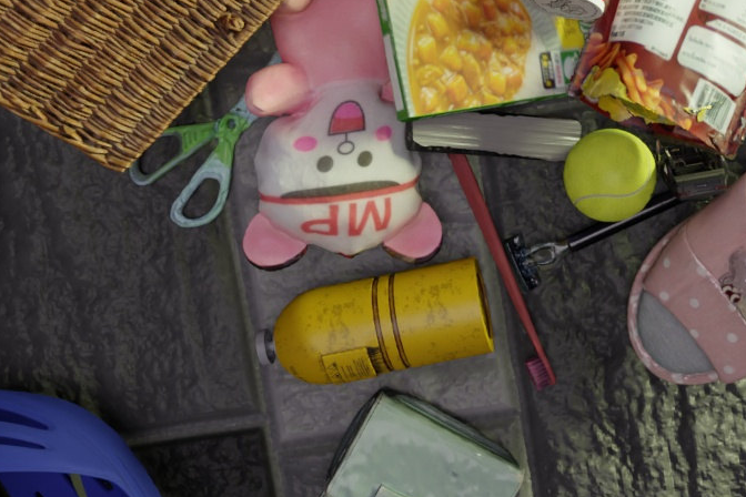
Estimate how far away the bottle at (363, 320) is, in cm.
72.8
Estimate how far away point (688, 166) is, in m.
0.682
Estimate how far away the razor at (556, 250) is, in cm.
74.1
